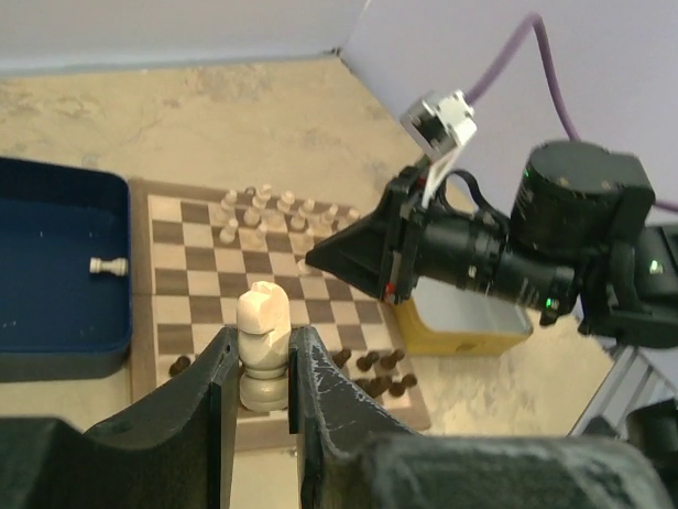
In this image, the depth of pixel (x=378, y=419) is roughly 7.8 centimeters.
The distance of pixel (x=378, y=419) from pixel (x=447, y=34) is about 86.0 centimeters.
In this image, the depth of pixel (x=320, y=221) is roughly 56.7 centimeters.
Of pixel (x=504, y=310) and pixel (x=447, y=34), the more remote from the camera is pixel (x=447, y=34).
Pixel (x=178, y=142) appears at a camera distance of 58.3 centimeters.
